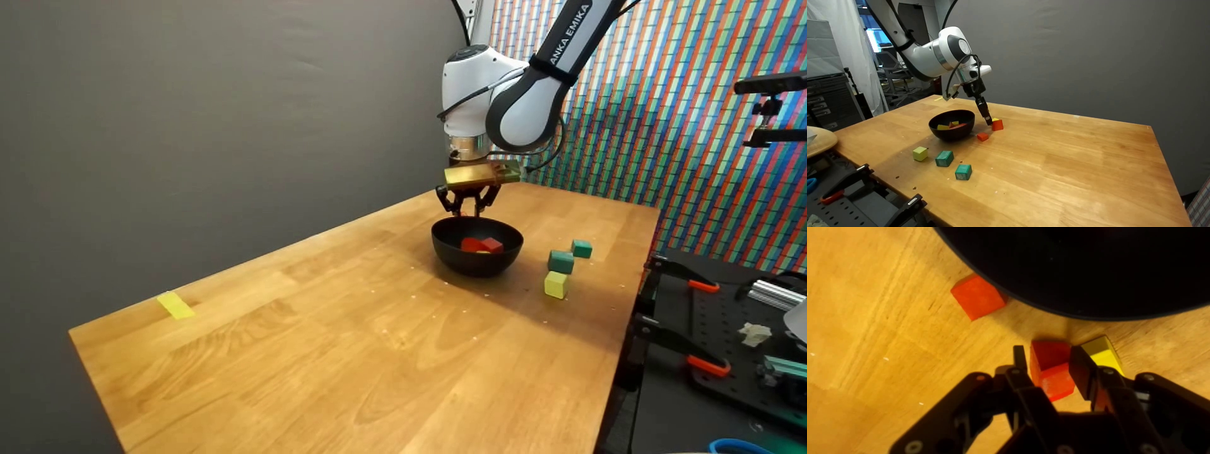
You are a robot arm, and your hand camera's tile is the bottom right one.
> The red cubic block at (1051,365) is further than the surface at (1045,310) by how much (centimetres)?
around 6.7 centimeters
> The surface at (1045,384) is further than the surface at (1124,408) by how much (centimetres)?
around 8.8 centimeters
> The surface at (1072,300) is further than the surface at (1121,405) by how much (centimetres)?
around 2.0 centimeters
